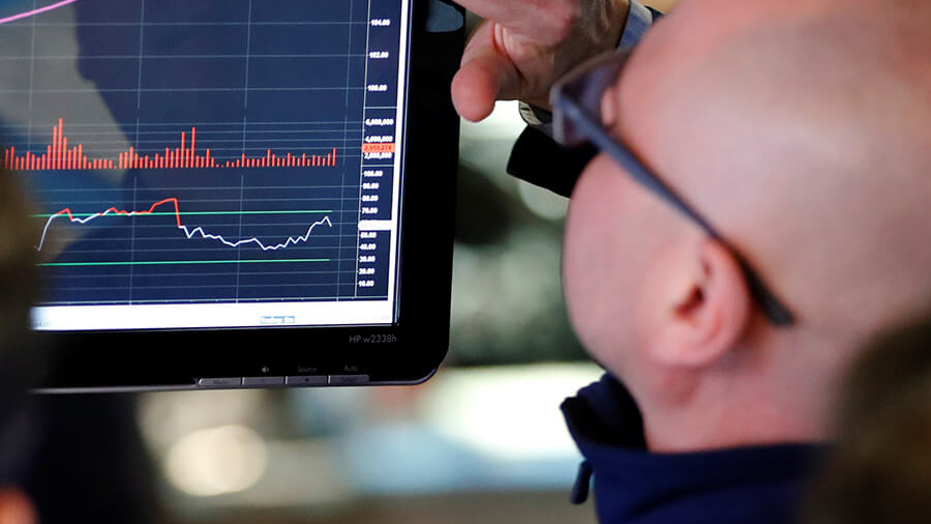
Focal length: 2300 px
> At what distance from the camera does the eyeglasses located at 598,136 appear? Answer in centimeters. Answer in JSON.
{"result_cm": 101.1}
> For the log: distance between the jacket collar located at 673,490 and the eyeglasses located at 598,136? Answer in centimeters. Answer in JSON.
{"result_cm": 15.8}
